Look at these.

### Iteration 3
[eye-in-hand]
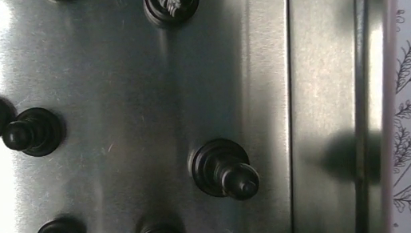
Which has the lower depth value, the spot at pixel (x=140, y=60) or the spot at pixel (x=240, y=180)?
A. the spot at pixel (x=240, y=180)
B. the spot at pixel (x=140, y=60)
A
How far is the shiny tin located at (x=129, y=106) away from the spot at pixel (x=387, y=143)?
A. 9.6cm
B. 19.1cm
A

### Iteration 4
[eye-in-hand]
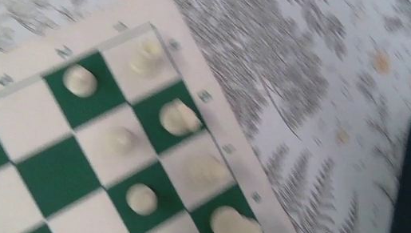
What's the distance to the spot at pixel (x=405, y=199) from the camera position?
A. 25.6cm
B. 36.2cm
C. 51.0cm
A
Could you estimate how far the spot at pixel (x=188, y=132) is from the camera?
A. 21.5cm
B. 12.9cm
A
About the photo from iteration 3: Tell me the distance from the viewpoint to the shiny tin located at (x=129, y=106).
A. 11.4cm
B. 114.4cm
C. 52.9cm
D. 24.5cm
A
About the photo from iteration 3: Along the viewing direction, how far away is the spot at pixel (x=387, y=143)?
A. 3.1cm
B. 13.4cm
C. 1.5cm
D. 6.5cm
B
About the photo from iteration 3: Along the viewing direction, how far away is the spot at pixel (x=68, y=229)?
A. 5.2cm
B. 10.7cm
B
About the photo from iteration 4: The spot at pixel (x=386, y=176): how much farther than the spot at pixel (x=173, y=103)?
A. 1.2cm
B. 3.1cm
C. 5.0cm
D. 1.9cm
C
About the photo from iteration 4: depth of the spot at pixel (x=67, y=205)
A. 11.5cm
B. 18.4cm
B
